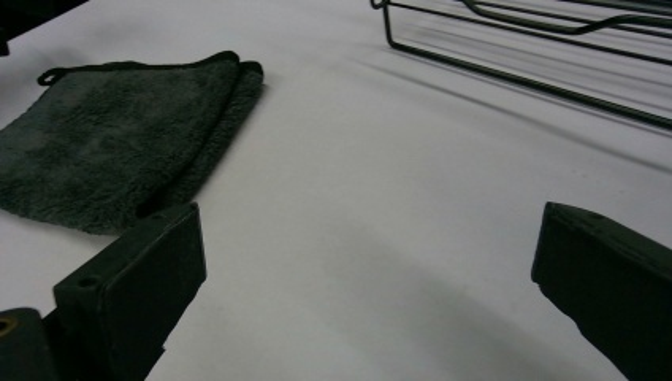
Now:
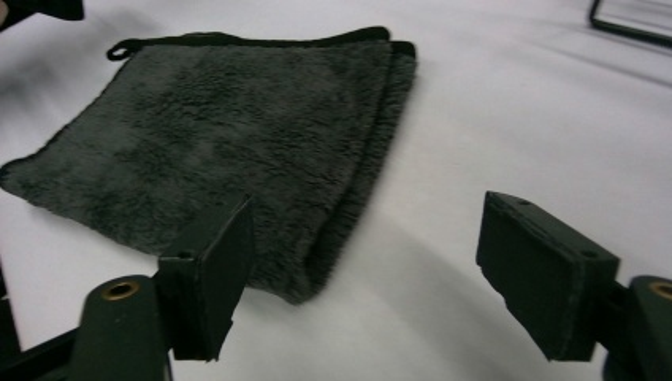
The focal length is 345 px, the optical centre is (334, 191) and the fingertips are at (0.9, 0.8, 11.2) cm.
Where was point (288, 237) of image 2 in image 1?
[126, 190]
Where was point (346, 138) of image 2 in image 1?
[192, 129]
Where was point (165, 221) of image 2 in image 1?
[52, 192]
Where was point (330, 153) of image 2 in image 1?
[180, 140]
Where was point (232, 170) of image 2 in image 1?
[109, 156]
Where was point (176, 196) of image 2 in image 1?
[65, 175]
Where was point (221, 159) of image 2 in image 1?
[103, 149]
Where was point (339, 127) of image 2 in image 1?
[191, 122]
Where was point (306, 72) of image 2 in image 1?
[180, 86]
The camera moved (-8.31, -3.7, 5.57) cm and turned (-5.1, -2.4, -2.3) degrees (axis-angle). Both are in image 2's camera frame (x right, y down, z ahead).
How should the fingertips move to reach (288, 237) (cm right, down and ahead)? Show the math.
Match in image 1: (126, 190)
Lens distortion: small
Without the rotation = (126, 190) rotated by (5.1, 2.4, 2.3) degrees = (145, 152)
Disparity in x = 145 - 288 = -143 px
Pixels from centre = 145 - 334 = -189 px
Depth = (focal length × move right - pixels from centre × move ahead) / disparity = (345 × (-8.31) - (-189) × 5.57) / (-143) = (-2866.95 - (-1052.73)) / (-143) = -1814.22 / (-143) = 12.7 cm
Right of the camera = (x - centre x) × depth / focal length = (288 - 334) × 12.7 / 345 = -1.7 cm
Down from the camera = (y - centre y) × depth / focal length = (237 - 191) × 12.7 / 345 = 1.7 cm
From the fingertips = (right, down, depth) - fingertips = (-1.7, 1.7, 12.7) - (0.9, 0.8, 11.2) = (-2.6, 0.9, 1.5) cm
Between the fingers? maybe
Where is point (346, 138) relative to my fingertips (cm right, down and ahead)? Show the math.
Match in image 1: (192, 129)
Lens distortion: small
Without the rotation = (192, 129) rotated by (5.1, 2.4, 2.3) degrees = (209, 93)
Disparity in x = 209 - 346 = -137 px
Pixels from centre = 209 - 334 = -125 px
Depth = (focal length × move right - pixels from centre × move ahead) / disparity = (345 × (-8.31) - (-125) × 5.57) / (-137) = (-2866.95 - (-696.25)) / (-137) = -2170.7 / (-137) = 15.8 cm
Right of the camera = (x - centre x) × depth / focal length = (346 - 334) × 15.8 / 345 = 0.5 cm
Down from the camera = (y - centre y) × depth / focal length = (138 - 191) × 15.8 / 345 = -2.4 cm
From the fingertips = (right, down, depth) - fingertips = (0.5, -2.4, 15.8) - (0.9, 0.8, 11.2) = (-0.4, -3.2, 4.6) cm
Between the fingers? no
